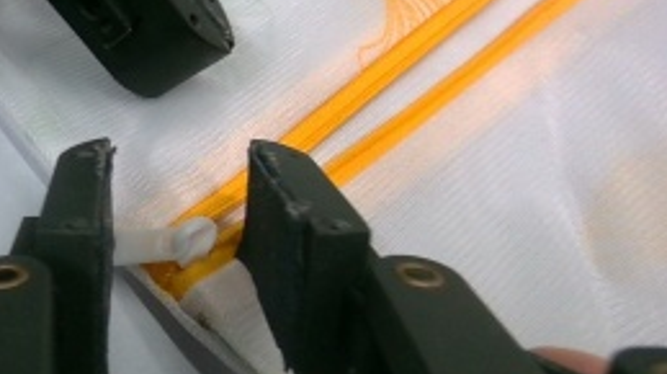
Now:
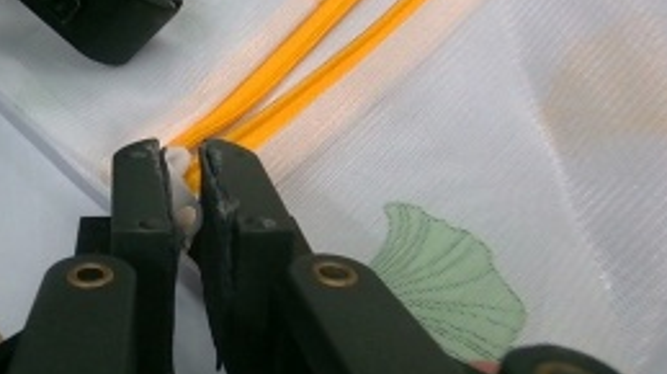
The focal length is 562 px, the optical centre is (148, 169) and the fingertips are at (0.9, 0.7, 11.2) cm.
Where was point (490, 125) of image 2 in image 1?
[529, 231]
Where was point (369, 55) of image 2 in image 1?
[408, 136]
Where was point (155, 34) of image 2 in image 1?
[197, 74]
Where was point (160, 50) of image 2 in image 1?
[196, 91]
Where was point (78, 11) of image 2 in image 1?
[125, 37]
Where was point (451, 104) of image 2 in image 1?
[490, 202]
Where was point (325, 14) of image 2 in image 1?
[368, 82]
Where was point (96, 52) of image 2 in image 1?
[131, 82]
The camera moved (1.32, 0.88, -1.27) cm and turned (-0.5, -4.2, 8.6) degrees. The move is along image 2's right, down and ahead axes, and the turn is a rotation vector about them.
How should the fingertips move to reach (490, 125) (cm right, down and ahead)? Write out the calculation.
Match in image 1: (529, 231)
Lens distortion: small
With the camera's turn undone = (529, 231) rotated by (0.5, 4.2, -8.6) degrees = (597, 165)
Shift in x = 597 - 490 = 107 px
Pixels from centre = 597 - 148 = 449 px
Depth = (focal length × move right - pixels from centre × move ahead) / shift = (562 × 1.32 - 449 × (-1.27)) / 107 = (741.84 - (-570.23)) / 107 = 1312.07 / 107 = 12.3 cm
Right of the camera = (x - centre x) × depth / focal length = (490 - 148) × 12.3 / 562 = 7.5 cm
Down from the camera = (y - centre y) × depth / focal length = (125 - 169) × 12.3 / 562 = -1.0 cm
From the fingertips = (right, down, depth) - fingertips = (7.5, -1.0, 12.3) - (0.9, 0.7, 11.2) = (6.6, -1.7, 1.1) cm
Between the fingers? no
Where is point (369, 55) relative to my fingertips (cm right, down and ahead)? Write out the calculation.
Match in image 1: (408, 136)
Lens distortion: small
With the camera's turn undone = (408, 136) rotated by (0.5, 4.2, -8.6) degrees = (451, 87)
Shift in x = 451 - 369 = 82 px
Pixels from centre = 451 - 148 = 303 px
Depth = (focal length × move right - pixels from centre × move ahead) / shift = (562 × 1.32 - 303 × (-1.27)) / 82 = (741.84 - (-384.81)) / 82 = 1126.65 / 82 = 13.7 cm
Right of the camera = (x - centre x) × depth / focal length = (369 - 148) × 13.7 / 562 = 5.4 cm
Down from the camera = (y - centre y) × depth / focal length = (55 - 169) × 13.7 / 562 = -2.8 cm
From the fingertips = (right, down, depth) - fingertips = (5.4, -2.8, 13.7) - (0.9, 0.7, 11.2) = (4.5, -3.5, 2.5) cm
Between the fingers? no
